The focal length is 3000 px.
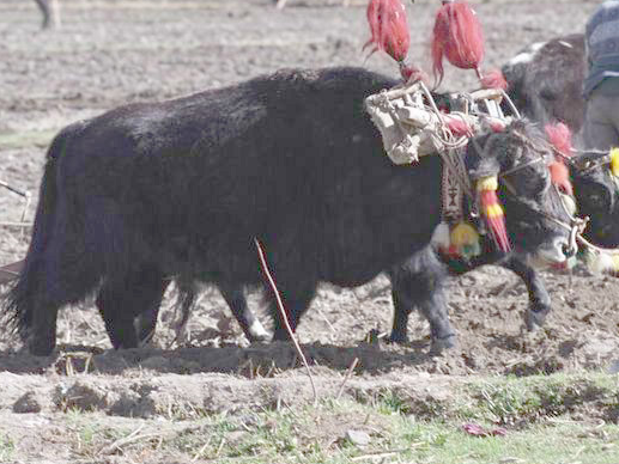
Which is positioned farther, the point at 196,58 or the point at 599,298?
the point at 196,58

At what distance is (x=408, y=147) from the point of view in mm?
13987

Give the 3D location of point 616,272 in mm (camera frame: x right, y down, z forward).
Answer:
(1551, 203, 15222)

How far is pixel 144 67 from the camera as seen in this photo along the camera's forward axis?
3709 centimetres

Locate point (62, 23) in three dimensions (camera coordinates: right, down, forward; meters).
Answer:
(-4.21, -3.56, 51.18)

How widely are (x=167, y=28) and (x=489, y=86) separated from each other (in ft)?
108

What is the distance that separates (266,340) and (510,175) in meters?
2.27

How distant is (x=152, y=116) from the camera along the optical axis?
15137mm

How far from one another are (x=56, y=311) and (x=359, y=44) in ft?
85.7

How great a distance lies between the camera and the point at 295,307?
14785 millimetres

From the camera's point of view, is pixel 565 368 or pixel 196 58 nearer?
pixel 565 368

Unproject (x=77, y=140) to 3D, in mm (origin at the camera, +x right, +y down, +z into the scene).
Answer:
(-1186, -468, 15329)

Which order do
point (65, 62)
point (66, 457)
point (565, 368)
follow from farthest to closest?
point (65, 62), point (565, 368), point (66, 457)

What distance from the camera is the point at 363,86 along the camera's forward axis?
48.4ft

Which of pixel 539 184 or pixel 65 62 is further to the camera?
pixel 65 62

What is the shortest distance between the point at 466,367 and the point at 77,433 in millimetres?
3017

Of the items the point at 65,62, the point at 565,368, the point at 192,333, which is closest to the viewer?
the point at 565,368

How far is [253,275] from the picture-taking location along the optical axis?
14828mm

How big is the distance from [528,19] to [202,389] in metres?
35.0

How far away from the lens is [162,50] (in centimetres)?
4075

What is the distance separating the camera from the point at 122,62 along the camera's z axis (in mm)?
38369

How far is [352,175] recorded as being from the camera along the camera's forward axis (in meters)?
14.5

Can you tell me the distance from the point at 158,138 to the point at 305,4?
142 ft
